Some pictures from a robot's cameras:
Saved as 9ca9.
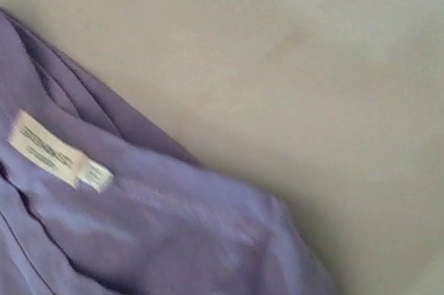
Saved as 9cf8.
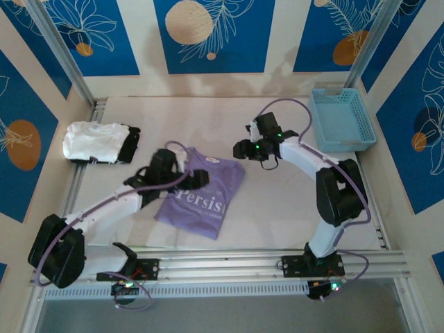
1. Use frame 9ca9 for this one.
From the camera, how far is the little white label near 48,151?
0.198 m
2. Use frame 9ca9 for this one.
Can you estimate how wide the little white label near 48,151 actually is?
0.015 m
